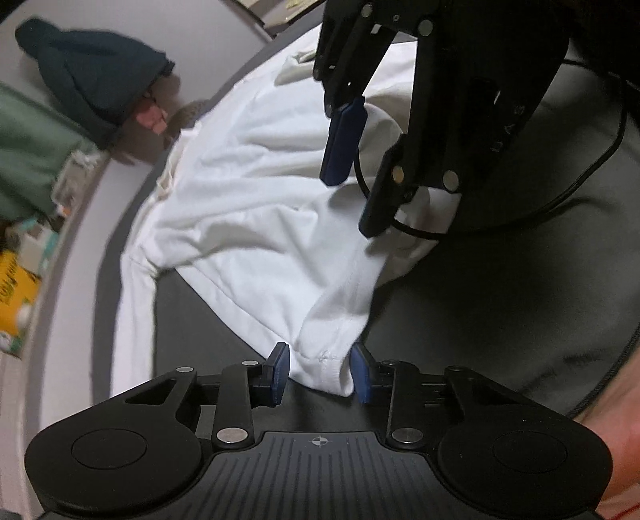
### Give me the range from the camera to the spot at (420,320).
Looks like 0.150 m.

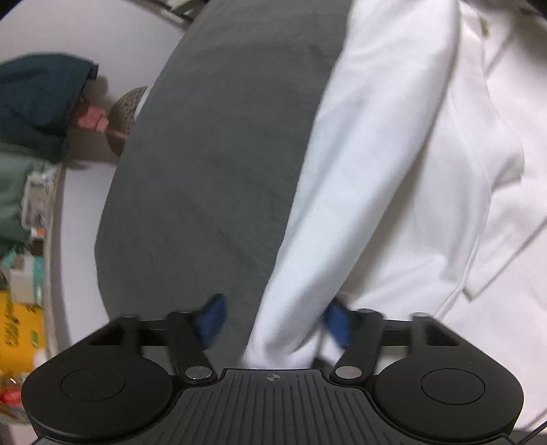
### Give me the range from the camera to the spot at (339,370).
Looks like 0.062 m.

